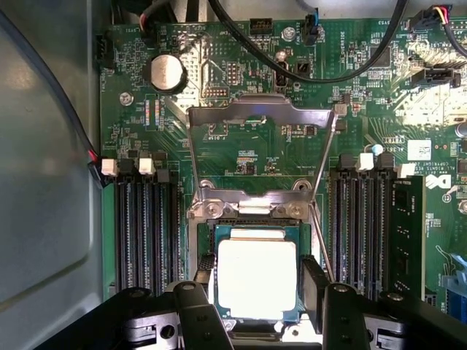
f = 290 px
Input: The camera defines the axes x right, y down, z forward. What's the position of the white sticker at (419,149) relative to it in centimeters?
Output: (10.6, -1.7, 16.2)
